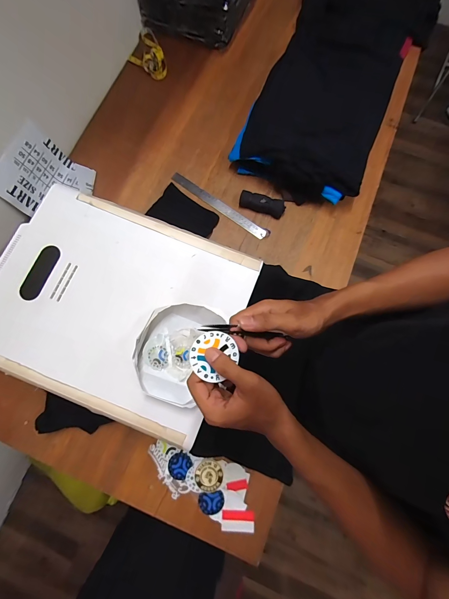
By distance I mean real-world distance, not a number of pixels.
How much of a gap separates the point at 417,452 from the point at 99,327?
0.542 meters

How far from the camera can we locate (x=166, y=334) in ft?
1.766

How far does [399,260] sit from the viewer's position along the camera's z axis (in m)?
1.557

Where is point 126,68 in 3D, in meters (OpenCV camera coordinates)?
(-0.321, -0.757, 0.902)

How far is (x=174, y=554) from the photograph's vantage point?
1.175 m

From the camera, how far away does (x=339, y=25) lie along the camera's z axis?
94.4 centimetres

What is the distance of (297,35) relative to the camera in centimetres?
90.6

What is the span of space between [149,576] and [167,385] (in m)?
1.083

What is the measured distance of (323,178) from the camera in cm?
71.6

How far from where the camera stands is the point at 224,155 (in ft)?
2.732

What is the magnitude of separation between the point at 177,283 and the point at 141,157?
20.55 inches

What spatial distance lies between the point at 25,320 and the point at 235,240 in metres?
0.525

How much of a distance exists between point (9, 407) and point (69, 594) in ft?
4.032

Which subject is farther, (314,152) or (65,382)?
(314,152)

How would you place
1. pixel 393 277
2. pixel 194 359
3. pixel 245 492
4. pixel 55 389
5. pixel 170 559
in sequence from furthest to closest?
pixel 170 559, pixel 245 492, pixel 55 389, pixel 393 277, pixel 194 359

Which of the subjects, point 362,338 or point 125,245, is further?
point 125,245

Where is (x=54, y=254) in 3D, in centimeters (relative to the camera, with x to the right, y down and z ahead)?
(-35.8, -9.5, 58.0)

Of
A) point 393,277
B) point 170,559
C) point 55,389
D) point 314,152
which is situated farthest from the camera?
point 170,559

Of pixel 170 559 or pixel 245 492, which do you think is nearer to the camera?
pixel 245 492

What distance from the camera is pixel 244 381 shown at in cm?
30.5

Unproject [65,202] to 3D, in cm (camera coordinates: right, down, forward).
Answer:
(-34.8, -21.1, 60.1)

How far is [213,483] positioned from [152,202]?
74.5 cm

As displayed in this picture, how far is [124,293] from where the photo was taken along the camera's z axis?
1.867 feet
